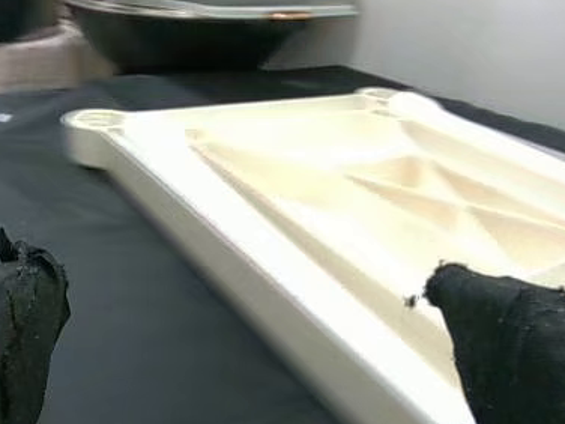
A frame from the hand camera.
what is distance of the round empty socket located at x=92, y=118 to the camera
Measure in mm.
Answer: The camera is 506 mm from the round empty socket located at x=92, y=118.
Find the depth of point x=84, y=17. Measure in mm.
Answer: About 787 mm.
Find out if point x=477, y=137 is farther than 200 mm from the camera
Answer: Yes
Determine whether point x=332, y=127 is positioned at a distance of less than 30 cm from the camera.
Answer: No
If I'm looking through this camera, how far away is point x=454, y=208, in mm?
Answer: Point x=454, y=208 sits about 416 mm away.
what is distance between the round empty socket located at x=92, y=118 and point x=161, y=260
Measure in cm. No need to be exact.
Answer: I get 20 cm.
